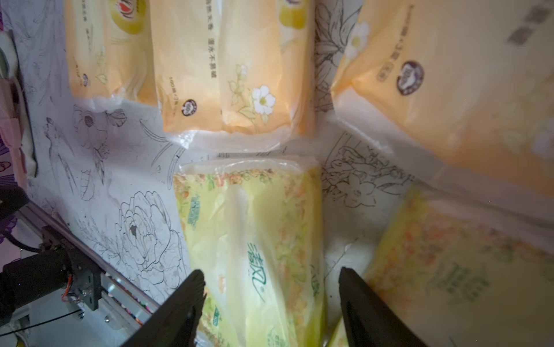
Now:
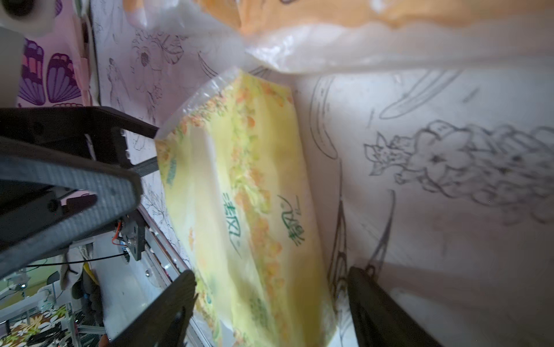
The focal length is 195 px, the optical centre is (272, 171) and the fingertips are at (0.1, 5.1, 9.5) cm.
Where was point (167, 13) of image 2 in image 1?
[113, 105]
